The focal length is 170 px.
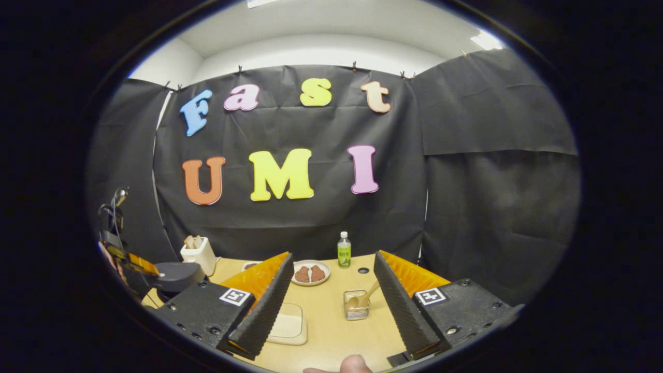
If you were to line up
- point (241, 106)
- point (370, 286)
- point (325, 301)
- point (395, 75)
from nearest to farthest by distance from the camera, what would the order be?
point (325, 301) < point (370, 286) < point (241, 106) < point (395, 75)

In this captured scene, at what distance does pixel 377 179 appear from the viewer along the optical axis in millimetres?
963

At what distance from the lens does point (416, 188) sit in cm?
98.8

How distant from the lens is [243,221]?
822mm

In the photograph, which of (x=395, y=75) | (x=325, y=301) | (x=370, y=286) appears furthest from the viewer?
(x=395, y=75)

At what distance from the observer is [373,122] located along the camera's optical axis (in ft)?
3.17

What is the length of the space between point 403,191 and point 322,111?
75.8 cm

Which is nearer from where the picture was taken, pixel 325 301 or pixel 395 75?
pixel 325 301

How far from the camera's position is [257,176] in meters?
0.84

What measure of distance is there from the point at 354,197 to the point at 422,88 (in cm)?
109.0

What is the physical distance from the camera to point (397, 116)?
3.157 ft

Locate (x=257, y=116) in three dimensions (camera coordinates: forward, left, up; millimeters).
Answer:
(816, 438, 490)

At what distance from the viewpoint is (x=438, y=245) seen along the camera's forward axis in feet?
2.81

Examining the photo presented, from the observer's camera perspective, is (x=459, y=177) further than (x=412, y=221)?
No

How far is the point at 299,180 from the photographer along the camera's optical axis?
89.7 centimetres

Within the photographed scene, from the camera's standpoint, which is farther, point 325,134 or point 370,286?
point 325,134

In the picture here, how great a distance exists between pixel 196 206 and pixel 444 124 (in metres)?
1.62

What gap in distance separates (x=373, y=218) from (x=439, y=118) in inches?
34.11

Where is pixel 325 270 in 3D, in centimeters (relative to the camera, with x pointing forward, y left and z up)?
(67.9, 2.8, -42.0)

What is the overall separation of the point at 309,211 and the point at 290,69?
43.10 inches

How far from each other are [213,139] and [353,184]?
2.927 feet

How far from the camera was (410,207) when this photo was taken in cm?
98.9

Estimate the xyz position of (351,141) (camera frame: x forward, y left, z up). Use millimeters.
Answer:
(945, -120, 325)
